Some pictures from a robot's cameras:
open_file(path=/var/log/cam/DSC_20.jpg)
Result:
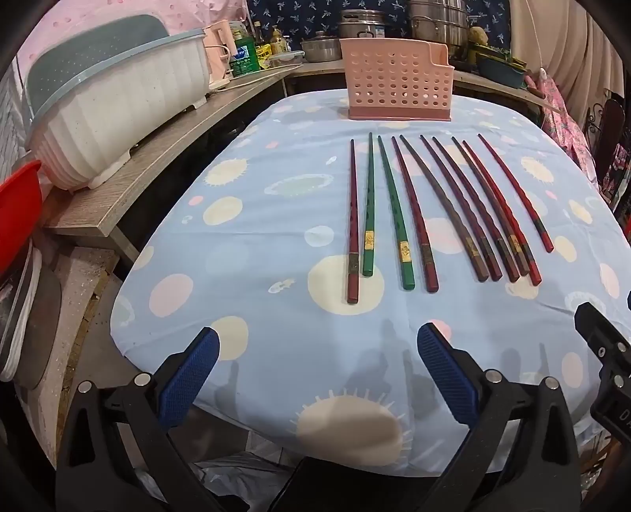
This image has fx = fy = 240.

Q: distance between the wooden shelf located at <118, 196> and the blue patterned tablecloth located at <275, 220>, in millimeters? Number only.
194
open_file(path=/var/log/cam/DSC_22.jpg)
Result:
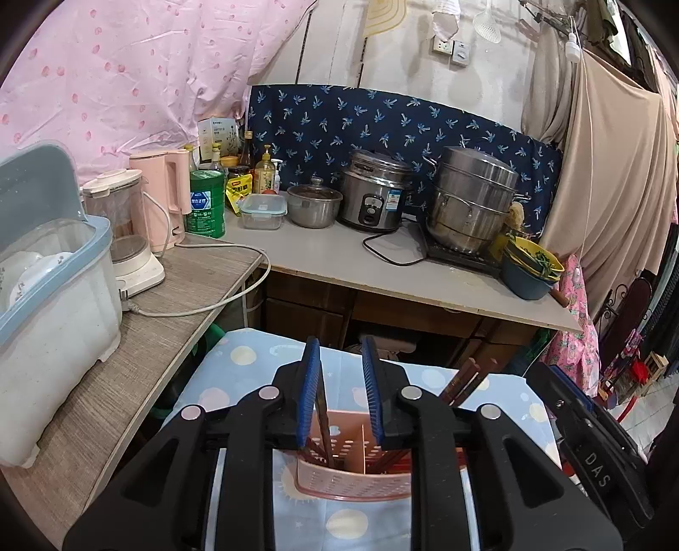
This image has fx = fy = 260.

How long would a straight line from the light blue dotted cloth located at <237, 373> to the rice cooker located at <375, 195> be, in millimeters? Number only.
665
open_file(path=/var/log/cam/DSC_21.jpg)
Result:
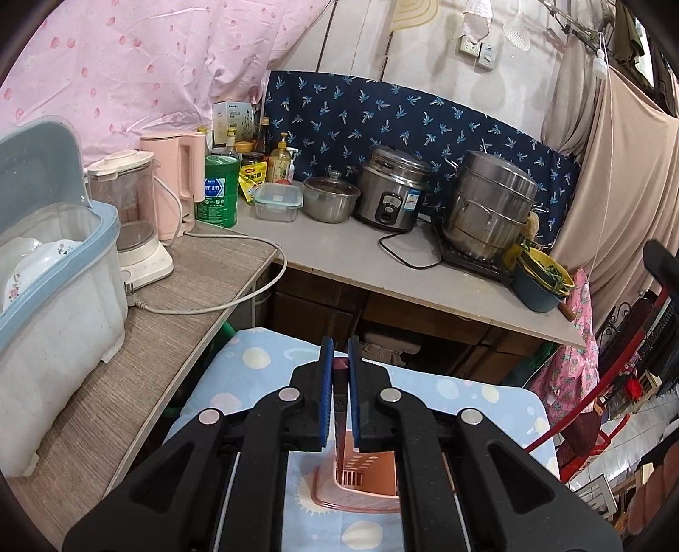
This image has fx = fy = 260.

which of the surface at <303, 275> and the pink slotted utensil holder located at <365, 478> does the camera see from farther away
surface at <303, 275>
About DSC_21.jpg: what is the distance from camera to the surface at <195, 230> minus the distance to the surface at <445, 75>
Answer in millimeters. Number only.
-252
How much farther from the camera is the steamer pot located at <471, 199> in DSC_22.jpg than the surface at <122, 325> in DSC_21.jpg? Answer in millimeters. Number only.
434
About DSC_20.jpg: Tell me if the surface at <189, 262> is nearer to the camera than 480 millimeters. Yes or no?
yes
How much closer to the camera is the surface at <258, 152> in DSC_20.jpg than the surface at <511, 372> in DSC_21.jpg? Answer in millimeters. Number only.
573
